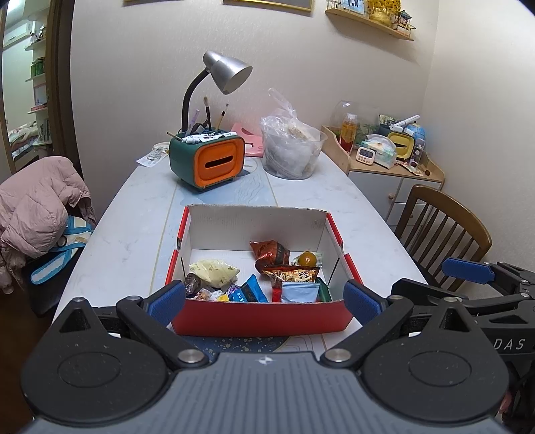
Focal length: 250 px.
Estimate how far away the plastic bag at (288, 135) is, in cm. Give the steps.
Physical size ≈ 21.2 cm
Edge pixels: (260, 128), (322, 145)
Size in pixels = √((322 - 260)² + (145 - 128)²) = 64 px
Depth = focal length × physical size / size in pixels = 250 × 21.2 / 64 = 82.8 cm
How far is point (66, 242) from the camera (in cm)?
79.6
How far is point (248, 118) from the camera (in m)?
1.076
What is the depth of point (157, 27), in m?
0.749
